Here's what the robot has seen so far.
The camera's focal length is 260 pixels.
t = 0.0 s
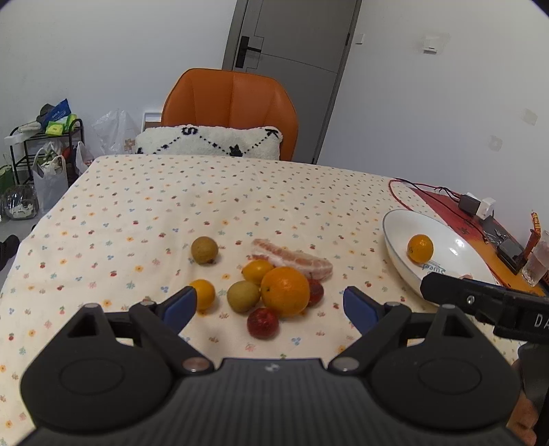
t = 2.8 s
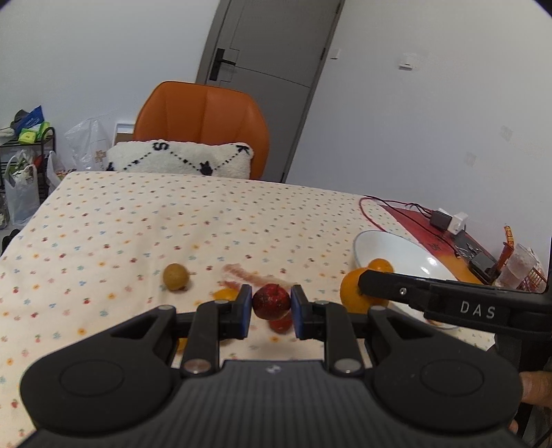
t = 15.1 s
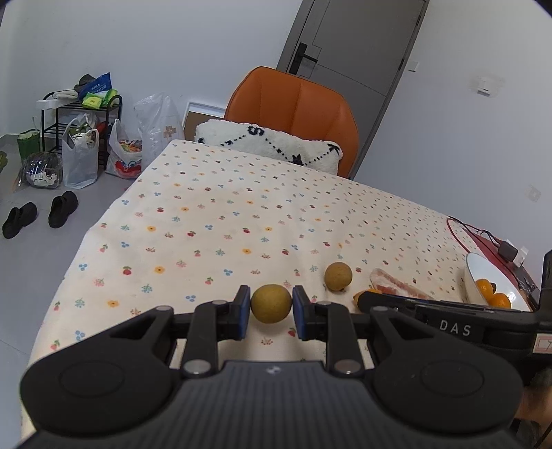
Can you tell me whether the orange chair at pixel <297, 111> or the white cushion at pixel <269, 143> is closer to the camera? The white cushion, by the look of it.
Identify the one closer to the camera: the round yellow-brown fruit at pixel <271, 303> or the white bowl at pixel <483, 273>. The round yellow-brown fruit is nearer the lens.
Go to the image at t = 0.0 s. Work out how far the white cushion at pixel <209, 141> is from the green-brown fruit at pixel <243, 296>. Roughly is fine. It comes to 25 inches.
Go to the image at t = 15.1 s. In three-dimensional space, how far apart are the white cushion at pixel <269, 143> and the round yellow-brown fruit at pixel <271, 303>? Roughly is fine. approx 25 inches
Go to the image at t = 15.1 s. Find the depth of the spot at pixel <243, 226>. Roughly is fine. Close to 10 inches.
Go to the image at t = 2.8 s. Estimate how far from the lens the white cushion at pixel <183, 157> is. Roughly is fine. Maybe 28 inches.
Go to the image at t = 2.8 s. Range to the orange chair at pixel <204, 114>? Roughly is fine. Roughly 33 inches.
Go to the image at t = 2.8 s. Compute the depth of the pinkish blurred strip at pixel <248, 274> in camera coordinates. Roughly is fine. That's 11 inches.
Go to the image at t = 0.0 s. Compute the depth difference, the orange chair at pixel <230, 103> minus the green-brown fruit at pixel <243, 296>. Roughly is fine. Close to 25 inches.
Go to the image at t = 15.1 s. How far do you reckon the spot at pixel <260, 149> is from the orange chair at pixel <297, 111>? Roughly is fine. Somewhere around 11 inches.
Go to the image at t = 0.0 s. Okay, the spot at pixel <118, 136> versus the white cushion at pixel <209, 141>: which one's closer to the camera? The nearer one is the white cushion at pixel <209, 141>.
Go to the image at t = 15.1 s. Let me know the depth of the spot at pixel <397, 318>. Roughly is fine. Roughly 3 inches from the viewpoint.
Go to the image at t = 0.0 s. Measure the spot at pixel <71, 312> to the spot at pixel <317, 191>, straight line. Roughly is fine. About 16 inches, straight-line.
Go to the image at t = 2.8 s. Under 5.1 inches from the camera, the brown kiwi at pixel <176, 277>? No
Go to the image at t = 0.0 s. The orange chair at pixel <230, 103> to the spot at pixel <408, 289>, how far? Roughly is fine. Roughly 33 inches.
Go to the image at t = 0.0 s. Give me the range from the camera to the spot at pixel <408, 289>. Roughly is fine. I'd estimate 11 inches.
